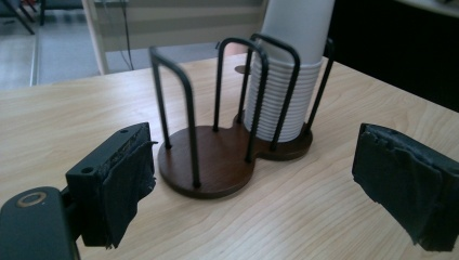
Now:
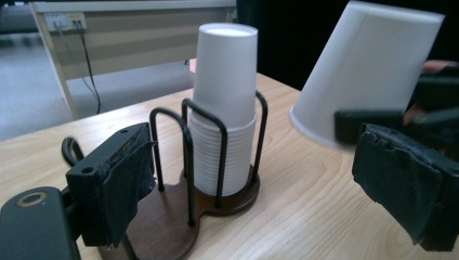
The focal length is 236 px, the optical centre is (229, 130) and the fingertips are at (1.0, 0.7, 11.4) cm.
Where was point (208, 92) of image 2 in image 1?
[281, 23]
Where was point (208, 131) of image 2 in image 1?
[276, 66]
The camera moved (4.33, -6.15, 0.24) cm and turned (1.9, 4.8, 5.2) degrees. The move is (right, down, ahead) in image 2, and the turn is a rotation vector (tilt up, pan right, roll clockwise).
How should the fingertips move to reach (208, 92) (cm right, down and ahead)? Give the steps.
Same point in image 1: (281, 23)
Lens distortion: small
Without the rotation = (281, 23) rotated by (-1.9, -4.8, -5.2) degrees = (251, 30)
Disparity in y = 30 - 92 = -62 px
Pixels from centre = 30 - 130 = -100 px
Depth = (focal length × move down - pixels from centre × move ahead) / disparity = (236 × (-6.15) - (-100) × 0.24) / (-62) = (-1451.4 - (-24)) / (-62) = -1427.4 / (-62) = 23.0 cm
Right of the camera = (x - centre x) × depth / focal length = (208 - 229) × 23.0 / 236 = -2.0 cm
Down from the camera = (y - centre y) × depth / focal length = (92 - 130) × 23.0 / 236 = -3.7 cm
From the fingertips = (right, down, depth) - fingertips = (-2.0, -3.7, 23.0) - (1.0, 0.7, 11.4) = (-3.0, -4.4, 11.6) cm
Between the fingers? no
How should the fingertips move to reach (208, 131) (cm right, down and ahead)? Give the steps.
Same point in image 1: (276, 66)
Lens distortion: small
Without the rotation = (276, 66) rotated by (-1.9, -4.8, -5.2) degrees = (250, 72)
Disparity in y = 72 - 131 = -59 px
Pixels from centre = 72 - 130 = -58 px
Depth = (focal length × move down - pixels from centre × move ahead) / disparity = (236 × (-6.15) - (-58) × 0.24) / (-59) = (-1451.4 - (-13.92)) / (-59) = -1437.48 / (-59) = 24.4 cm
Right of the camera = (x - centre x) × depth / focal length = (208 - 229) × 24.4 / 236 = -2.2 cm
Down from the camera = (y - centre y) × depth / focal length = (131 - 130) × 24.4 / 236 = 0.1 cm
From the fingertips = (right, down, depth) - fingertips = (-2.2, 0.1, 24.4) - (1.0, 0.7, 11.4) = (-3.2, -0.6, 13.0) cm
Between the fingers? no
